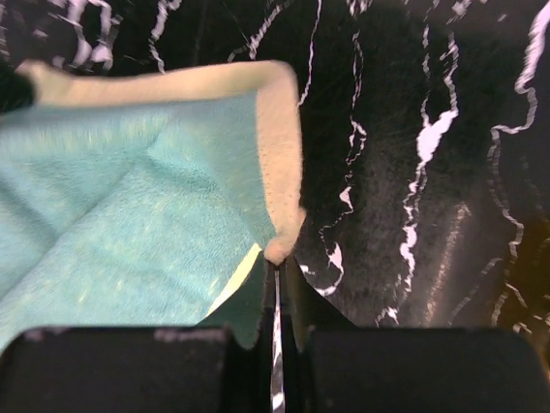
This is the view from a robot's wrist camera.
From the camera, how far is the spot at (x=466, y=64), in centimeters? 18.4 centimeters
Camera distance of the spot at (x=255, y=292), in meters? 0.102 meters
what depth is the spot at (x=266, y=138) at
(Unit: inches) 6.7 inches
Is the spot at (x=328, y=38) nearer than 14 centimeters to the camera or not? no
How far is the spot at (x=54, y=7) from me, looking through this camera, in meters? 0.195 meters
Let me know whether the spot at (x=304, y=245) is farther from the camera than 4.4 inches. yes
